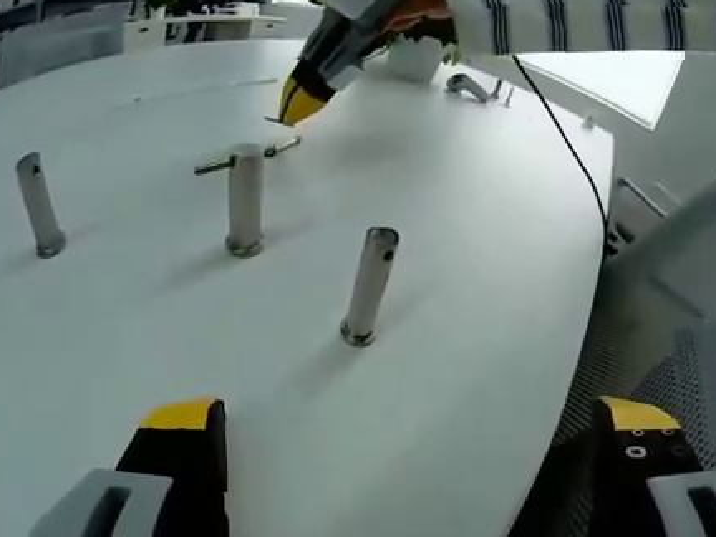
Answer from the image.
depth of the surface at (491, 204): 33.2cm.
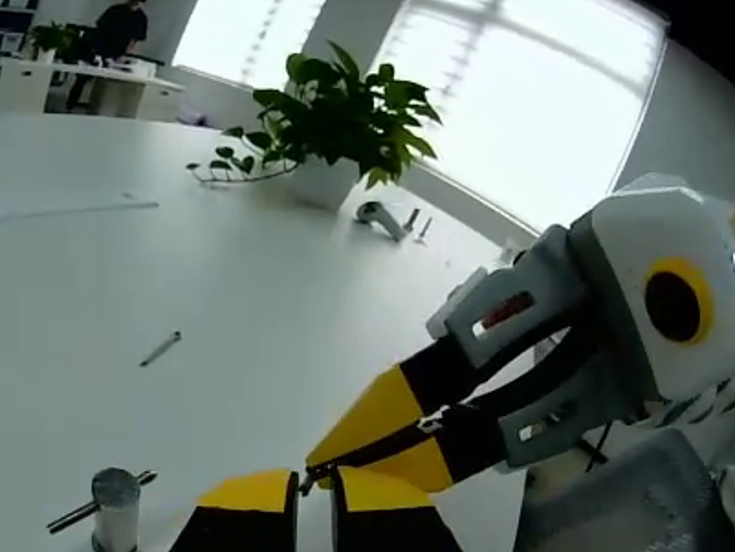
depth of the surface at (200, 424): 22.2cm.
